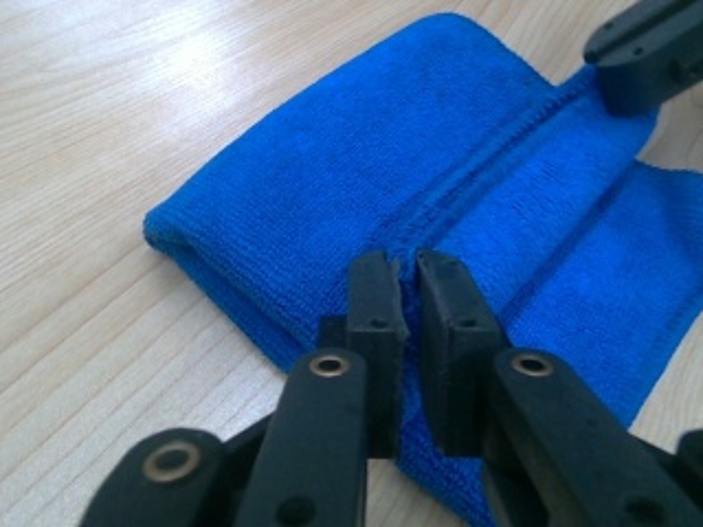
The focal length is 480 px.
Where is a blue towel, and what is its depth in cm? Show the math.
Position in the image: (433, 150)
Edges: (305, 90), (639, 404)
Span in the image = sqrt((639 - 305)^2 + (404 - 90)^2) = 458 px
Actual span ≈ 14.1 cm
Distance from the camera = focal length * actual span / span in the image = 480 * 14.1 / 458 = 14.8 cm
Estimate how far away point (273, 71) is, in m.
0.212
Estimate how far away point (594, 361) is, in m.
0.121
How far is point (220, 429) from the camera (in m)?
0.130
